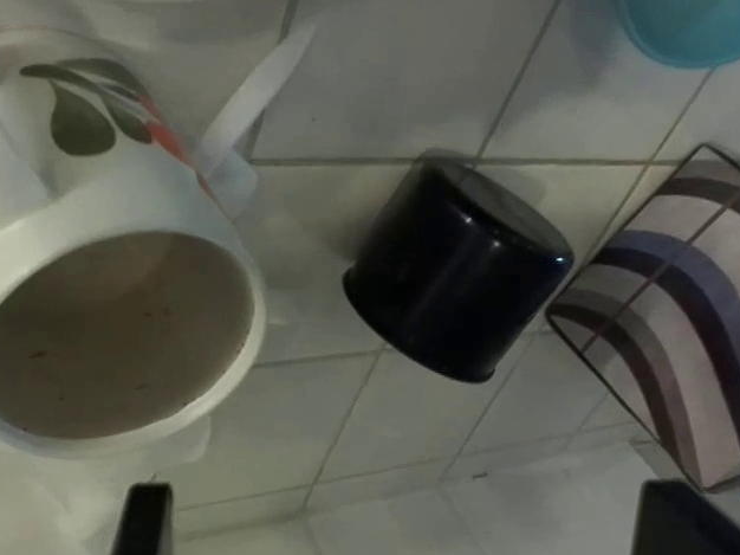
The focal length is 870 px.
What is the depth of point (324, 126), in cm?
32.4
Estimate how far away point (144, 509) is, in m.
0.144
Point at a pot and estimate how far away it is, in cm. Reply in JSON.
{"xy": [456, 273], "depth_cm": 32.2}
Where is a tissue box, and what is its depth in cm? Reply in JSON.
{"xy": [711, 290], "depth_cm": 41.2}
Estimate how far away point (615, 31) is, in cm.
34.8
